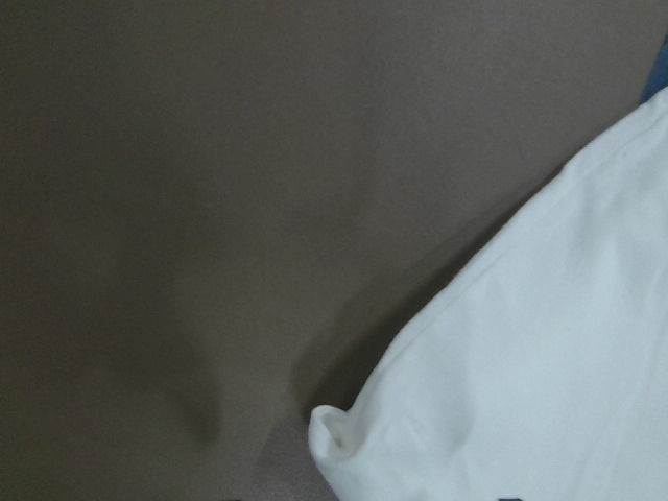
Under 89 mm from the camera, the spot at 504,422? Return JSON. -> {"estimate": false}
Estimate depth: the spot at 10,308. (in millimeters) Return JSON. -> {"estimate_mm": 147}
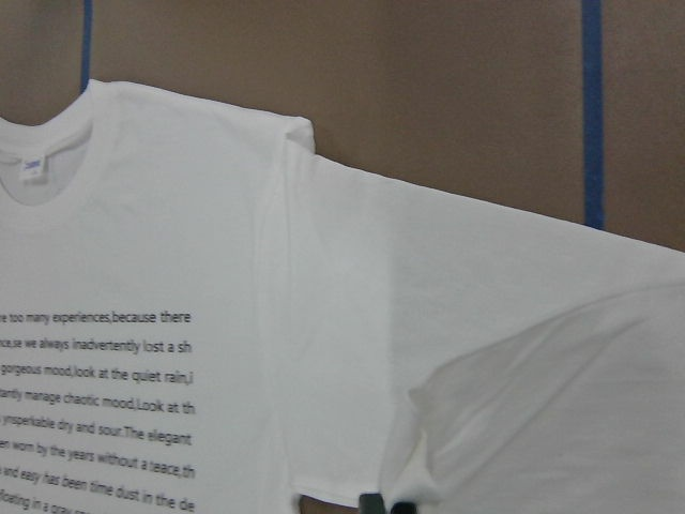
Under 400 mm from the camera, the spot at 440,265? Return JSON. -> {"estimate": true}
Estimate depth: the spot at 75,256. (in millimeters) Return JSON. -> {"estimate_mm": 425}
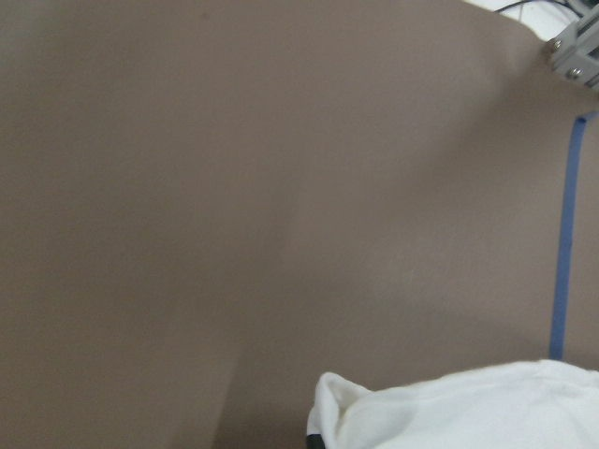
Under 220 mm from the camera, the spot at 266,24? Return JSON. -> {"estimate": false}
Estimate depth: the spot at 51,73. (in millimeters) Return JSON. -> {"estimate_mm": 236}
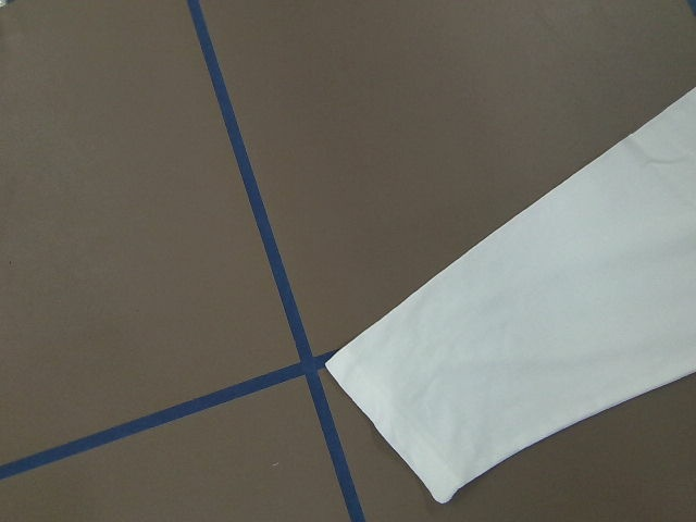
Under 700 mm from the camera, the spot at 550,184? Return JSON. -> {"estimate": true}
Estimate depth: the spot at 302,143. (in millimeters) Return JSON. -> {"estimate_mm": 416}
